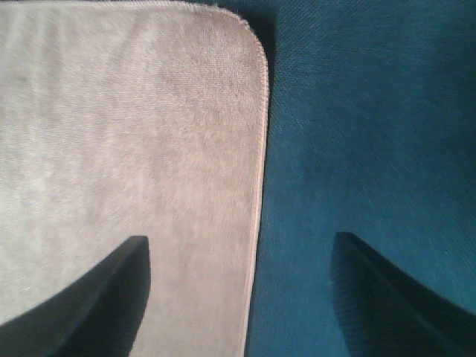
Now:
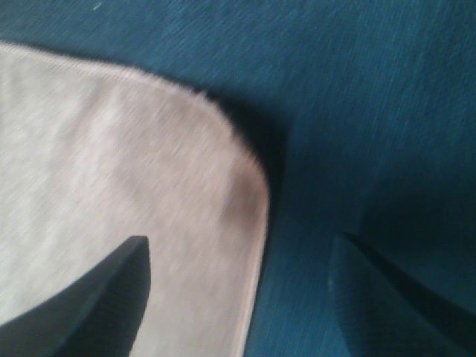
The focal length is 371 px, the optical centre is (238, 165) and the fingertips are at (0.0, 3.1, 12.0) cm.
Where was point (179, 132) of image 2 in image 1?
[201, 36]
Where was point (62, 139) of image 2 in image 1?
[112, 62]
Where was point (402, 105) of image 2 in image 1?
out of view
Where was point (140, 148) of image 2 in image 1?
[174, 54]
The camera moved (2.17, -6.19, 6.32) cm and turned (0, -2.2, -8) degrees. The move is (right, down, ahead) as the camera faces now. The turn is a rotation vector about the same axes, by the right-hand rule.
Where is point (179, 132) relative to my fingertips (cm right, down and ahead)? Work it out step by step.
In image 1: (201, 36)
Lens distortion: small
With the camera's turn undone = (201, 36) rotated by (0, 2.2, 8) degrees = (234, 33)
Shift in y = 33 - 132 = -99 px
Pixels from centre = 33 - 165 = -132 px
Depth = (focal length * move down - pixels from centre * move ahead) / shift = (371 * (-6.19) - (-132) * 6.32) / (-99) = (-2296.49 - (-834.24)) / (-99) = -1462.25 / (-99) = 14.8 cm
Right of the camera = (x - centre x) * depth / focal length = (179 - 238) * 14.8 / 371 = -2.4 cm
Down from the camera = (y - centre y) * depth / focal length = (132 - 165) * 14.8 / 371 = -1.3 cm
Offset = (right, down, depth) - fingertips = (-2.4, -1.3, 14.8) - (0.0, 3.1, 12.0) = (-2.4, -4.4, 2.8) cm
Between the fingers? no
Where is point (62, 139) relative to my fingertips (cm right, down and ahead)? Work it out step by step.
In image 1: (112, 62)
Lens distortion: small
With the camera's turn undone = (112, 62) rotated by (0, 2.2, 8) degrees = (143, 48)
Shift in y = 48 - 139 = -91 px
Pixels from centre = 48 - 165 = -117 px
Depth = (focal length * move down - pixels from centre * move ahead) / shift = (371 * (-6.19) - (-117) * 6.32) / (-91) = (-2296.49 - (-739.44)) / (-91) = -1557.05 / (-91) = 17.1 cm
Right of the camera = (x - centre x) * depth / focal length = (62 - 238) * 17.1 / 371 = -8.1 cm
Down from the camera = (y - centre y) * depth / focal length = (139 - 165) * 17.1 / 371 = -1.2 cm
Offset = (right, down, depth) - fingertips = (-8.1, -1.2, 17.1) - (0.0, 3.1, 12.0) = (-8.1, -4.3, 5.1) cm
Between the fingers? no
